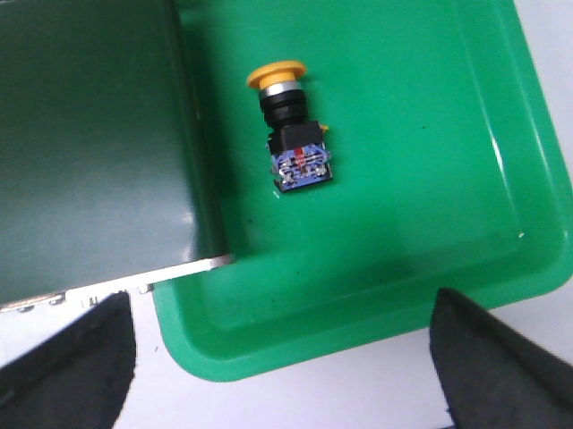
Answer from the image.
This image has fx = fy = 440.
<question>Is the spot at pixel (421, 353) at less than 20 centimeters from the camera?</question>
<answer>no</answer>
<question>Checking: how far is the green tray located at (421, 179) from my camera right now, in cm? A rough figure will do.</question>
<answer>about 30 centimeters</answer>
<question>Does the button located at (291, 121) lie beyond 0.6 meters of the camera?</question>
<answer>no</answer>
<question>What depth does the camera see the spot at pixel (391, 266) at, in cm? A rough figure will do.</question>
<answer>about 29 centimeters</answer>
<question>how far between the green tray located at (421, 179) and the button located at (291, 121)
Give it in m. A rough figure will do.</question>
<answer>about 0.10 meters</answer>
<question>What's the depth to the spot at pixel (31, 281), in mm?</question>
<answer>about 213 millimeters</answer>
